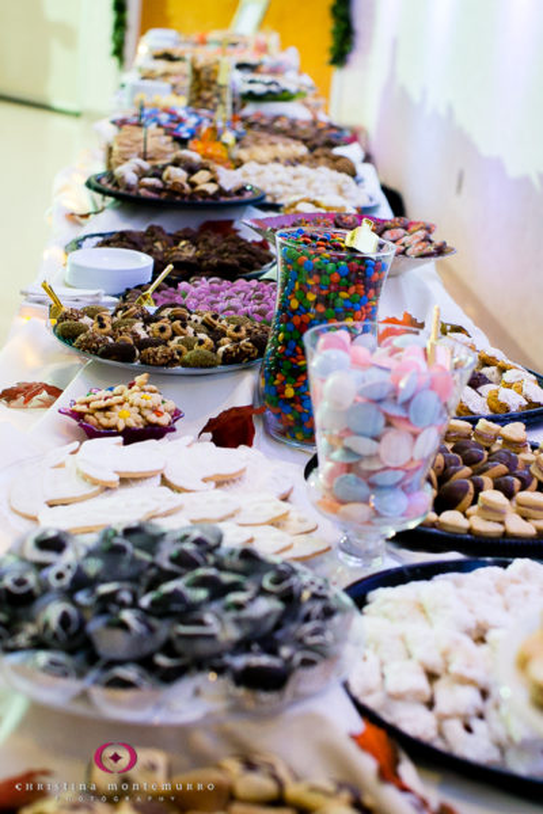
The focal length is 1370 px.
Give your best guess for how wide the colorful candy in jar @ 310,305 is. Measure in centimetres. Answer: Approximately 12.4 centimetres.
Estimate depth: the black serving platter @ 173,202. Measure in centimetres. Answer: Approximately 271.1 centimetres.
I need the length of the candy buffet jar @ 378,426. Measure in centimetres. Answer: Approximately 25.0 centimetres.
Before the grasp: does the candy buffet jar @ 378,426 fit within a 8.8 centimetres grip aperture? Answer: No.
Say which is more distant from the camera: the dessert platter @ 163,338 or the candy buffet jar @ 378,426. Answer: The dessert platter.
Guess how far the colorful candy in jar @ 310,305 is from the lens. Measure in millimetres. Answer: Approximately 1748 millimetres.
